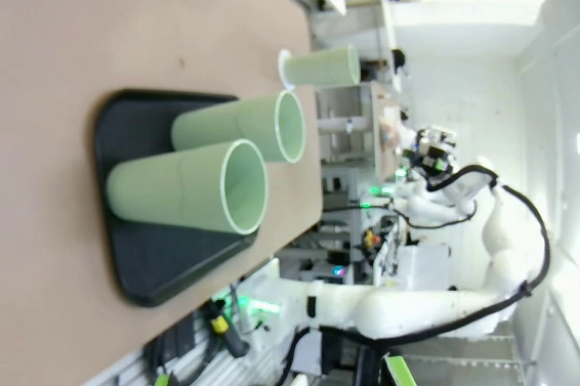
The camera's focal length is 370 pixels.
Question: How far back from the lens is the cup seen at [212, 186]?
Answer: 305 millimeters

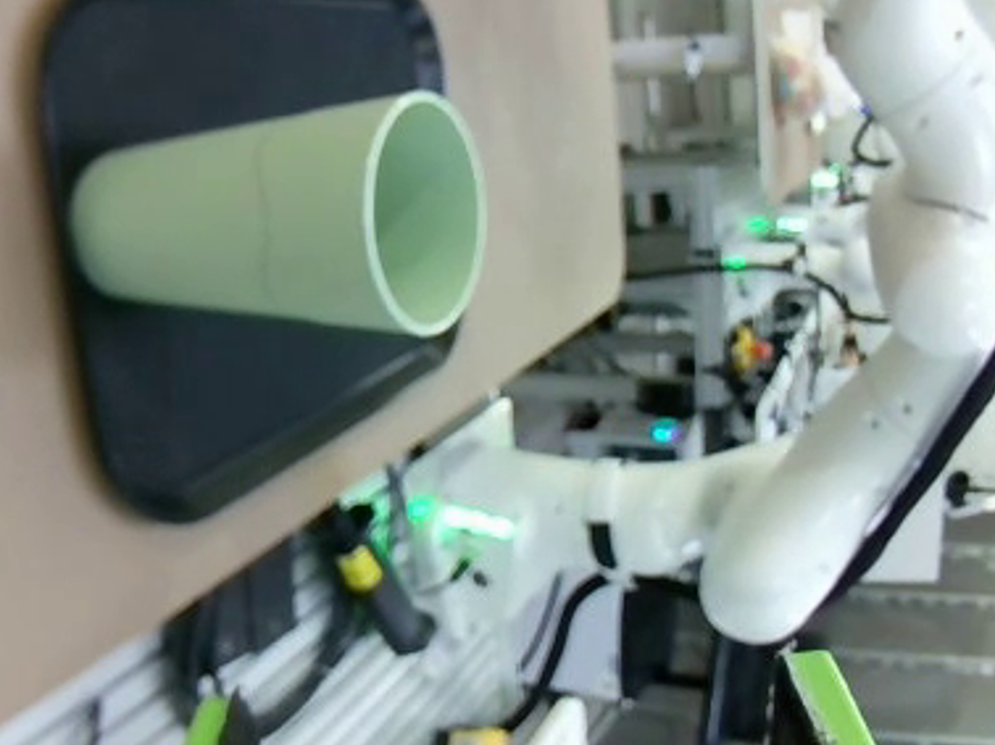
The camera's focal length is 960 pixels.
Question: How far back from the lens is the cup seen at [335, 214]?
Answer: 307 millimeters

